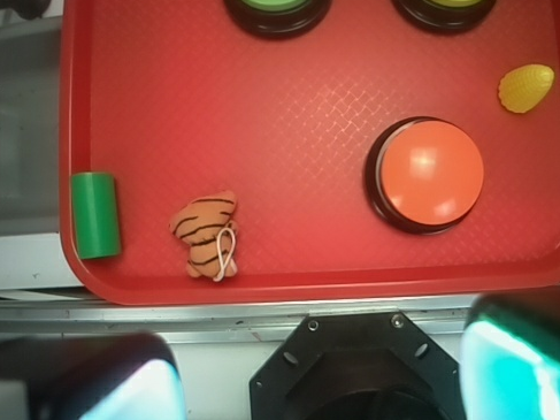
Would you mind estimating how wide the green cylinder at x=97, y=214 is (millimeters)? roughly 30mm
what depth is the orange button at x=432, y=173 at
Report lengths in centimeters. roughly 25.2cm
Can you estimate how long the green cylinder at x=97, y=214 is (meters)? roughly 0.061m
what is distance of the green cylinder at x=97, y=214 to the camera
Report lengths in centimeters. roughly 26.3cm
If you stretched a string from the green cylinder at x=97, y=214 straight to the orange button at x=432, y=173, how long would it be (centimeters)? roughly 23.6cm
